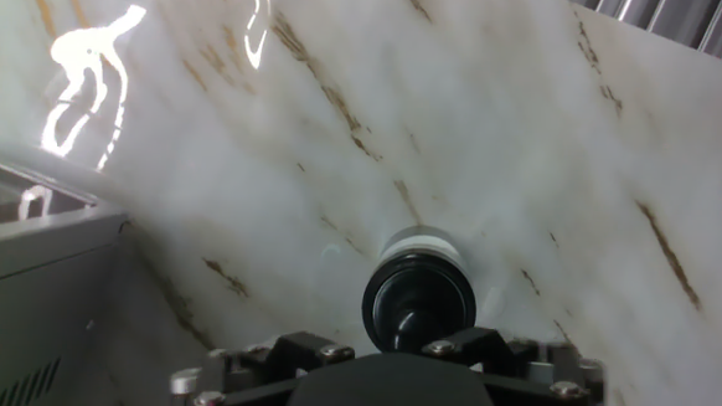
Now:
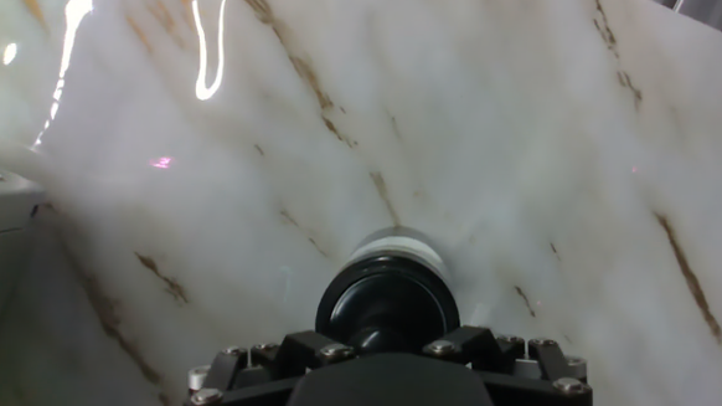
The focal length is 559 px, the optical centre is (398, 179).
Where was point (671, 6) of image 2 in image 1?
[645, 27]
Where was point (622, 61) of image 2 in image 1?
[604, 77]
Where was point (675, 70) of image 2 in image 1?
[650, 81]
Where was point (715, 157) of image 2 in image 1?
[687, 154]
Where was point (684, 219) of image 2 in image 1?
[663, 207]
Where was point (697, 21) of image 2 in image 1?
[667, 39]
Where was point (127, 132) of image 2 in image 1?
[189, 157]
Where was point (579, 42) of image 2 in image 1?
[567, 62]
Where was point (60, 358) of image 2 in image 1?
[143, 348]
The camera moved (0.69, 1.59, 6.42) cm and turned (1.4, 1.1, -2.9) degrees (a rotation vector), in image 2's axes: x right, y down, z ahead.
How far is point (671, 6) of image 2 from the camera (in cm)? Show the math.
Match in image 1: (645, 27)
Lens distortion: small
With the camera's turn undone = (645, 27) rotated by (-1.4, -1.1, 2.9) degrees = (638, 55)
Parallax in y = 55 - 6 = 49 px
Pixels from centre = 55 - 179 = -124 px
Depth = (focal length * move down - pixels from centre * move ahead) / parallax = (559 * 1.59 - (-124) * 6.42) / 49 = (888.81 - (-796.08)) / 49 = 1684.89 / 49 = 34.4 cm
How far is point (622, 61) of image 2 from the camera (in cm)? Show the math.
Match in image 1: (604, 77)
Lens distortion: small
With the camera's turn undone = (604, 77) rotated by (-1.4, -1.1, 2.9) degrees = (596, 102)
Parallax in y = 102 - 61 = 41 px
Pixels from centre = 102 - 179 = -77 px
Depth = (focal length * move down - pixels from centre * move ahead) / parallax = (559 * 1.59 - (-77) * 6.42) / 41 = (888.81 - (-494.34)) / 41 = 1383.15 / 41 = 33.7 cm
